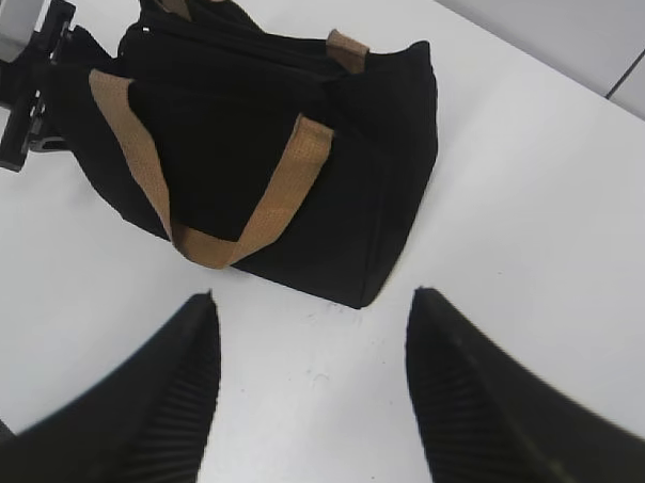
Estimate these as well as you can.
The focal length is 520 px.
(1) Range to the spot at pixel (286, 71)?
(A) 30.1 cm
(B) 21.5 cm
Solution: A
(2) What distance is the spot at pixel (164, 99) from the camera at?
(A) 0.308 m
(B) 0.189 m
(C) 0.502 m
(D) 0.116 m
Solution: A
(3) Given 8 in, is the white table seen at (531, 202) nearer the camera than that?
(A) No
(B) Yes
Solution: A
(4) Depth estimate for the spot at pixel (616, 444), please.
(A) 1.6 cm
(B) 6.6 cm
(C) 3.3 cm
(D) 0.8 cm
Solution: B
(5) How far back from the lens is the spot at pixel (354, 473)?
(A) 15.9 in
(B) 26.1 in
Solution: A
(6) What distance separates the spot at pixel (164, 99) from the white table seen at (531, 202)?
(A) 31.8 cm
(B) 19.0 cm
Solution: A
